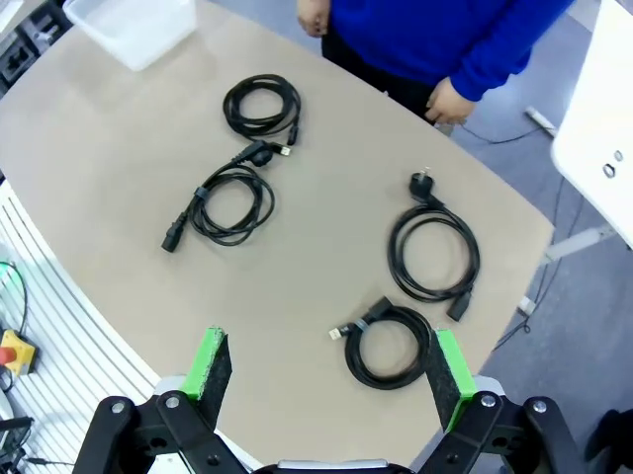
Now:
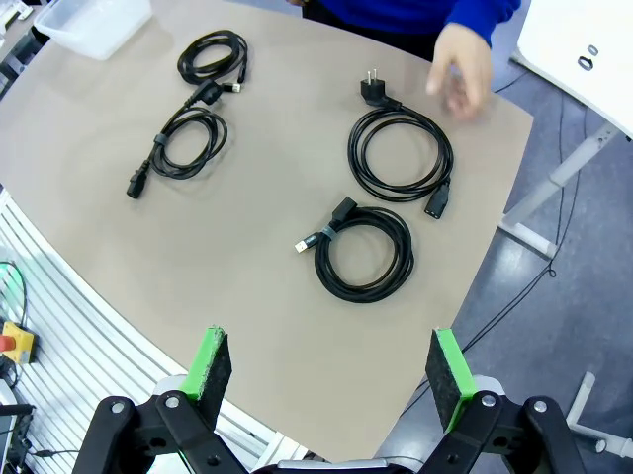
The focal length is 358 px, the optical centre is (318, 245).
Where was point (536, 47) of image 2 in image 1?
[568, 151]
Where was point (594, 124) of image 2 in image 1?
hidden
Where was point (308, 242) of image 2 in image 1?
[342, 331]
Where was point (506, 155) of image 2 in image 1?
[524, 266]
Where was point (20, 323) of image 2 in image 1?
[19, 331]
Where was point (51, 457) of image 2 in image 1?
[45, 466]
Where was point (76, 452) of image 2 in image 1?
[73, 461]
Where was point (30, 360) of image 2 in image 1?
[28, 371]
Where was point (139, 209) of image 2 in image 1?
[173, 266]
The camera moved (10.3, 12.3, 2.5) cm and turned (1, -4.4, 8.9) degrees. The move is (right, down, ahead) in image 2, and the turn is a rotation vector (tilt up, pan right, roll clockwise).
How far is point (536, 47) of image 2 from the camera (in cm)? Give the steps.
Same point in image 1: (568, 151)
Lens distortion: too large to triangulate
Depth ≈ 54.7 cm
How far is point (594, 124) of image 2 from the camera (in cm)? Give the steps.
Same point in image 1: hidden, so can't triangulate
Depth ≈ 141.9 cm
